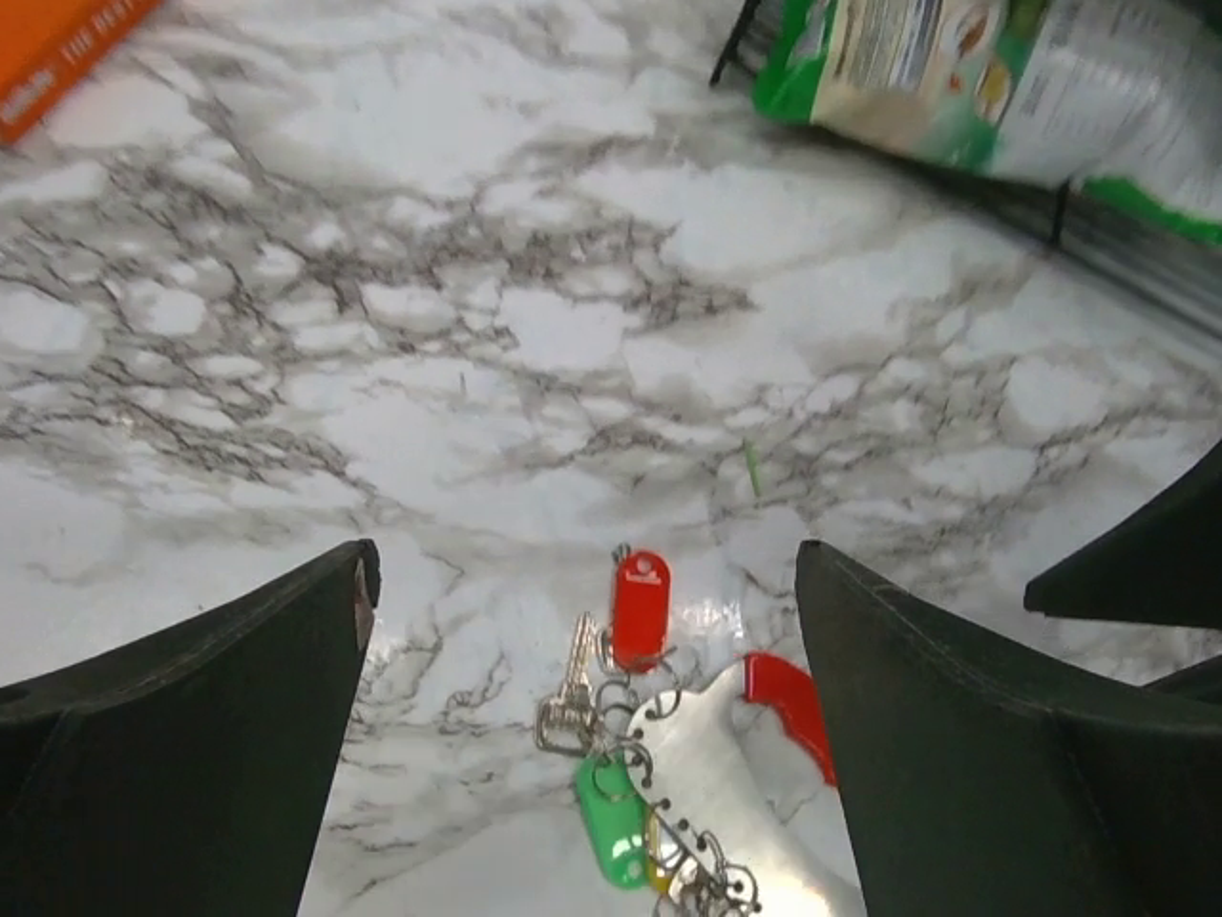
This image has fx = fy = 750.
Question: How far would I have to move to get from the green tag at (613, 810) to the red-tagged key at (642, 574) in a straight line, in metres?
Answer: 0.089m

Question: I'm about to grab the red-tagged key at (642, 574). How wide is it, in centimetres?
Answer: 2.3cm

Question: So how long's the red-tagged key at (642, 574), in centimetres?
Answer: 4.8cm

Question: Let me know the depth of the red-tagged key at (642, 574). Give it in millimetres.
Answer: 304mm

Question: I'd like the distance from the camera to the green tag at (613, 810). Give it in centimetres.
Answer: 27.3cm

